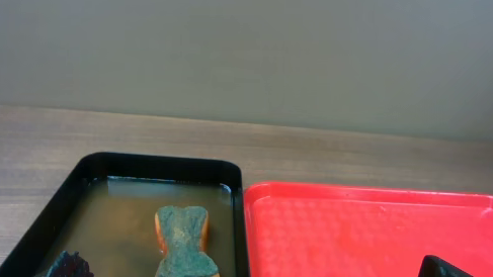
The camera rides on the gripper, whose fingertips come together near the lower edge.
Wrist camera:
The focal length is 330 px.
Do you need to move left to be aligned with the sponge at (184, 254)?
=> yep
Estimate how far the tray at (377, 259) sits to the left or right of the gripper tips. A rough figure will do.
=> right: 0.13 meters
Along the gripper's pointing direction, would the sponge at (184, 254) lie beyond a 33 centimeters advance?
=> nope
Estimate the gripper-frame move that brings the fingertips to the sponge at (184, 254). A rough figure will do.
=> left: 0.06 meters, down: 0.12 meters, forward: 0.14 meters
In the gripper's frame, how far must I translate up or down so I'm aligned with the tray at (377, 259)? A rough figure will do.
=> down: 0.18 meters
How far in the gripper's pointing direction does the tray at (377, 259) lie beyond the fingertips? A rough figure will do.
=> ~0.19 meters
